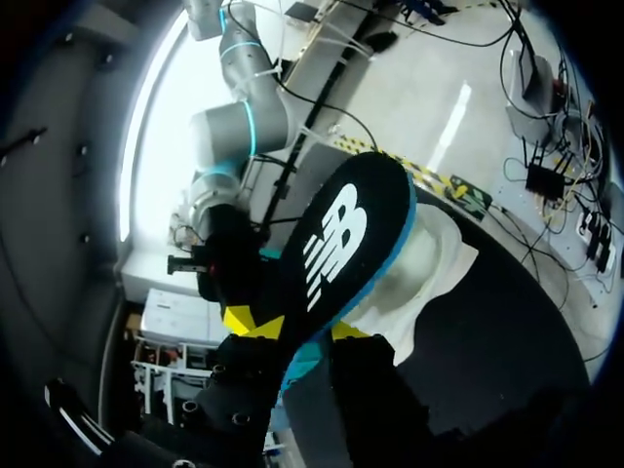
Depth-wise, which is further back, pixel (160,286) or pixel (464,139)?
pixel (160,286)
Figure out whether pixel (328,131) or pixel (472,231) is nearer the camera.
pixel (472,231)
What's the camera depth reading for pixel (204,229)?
about 0.22 m
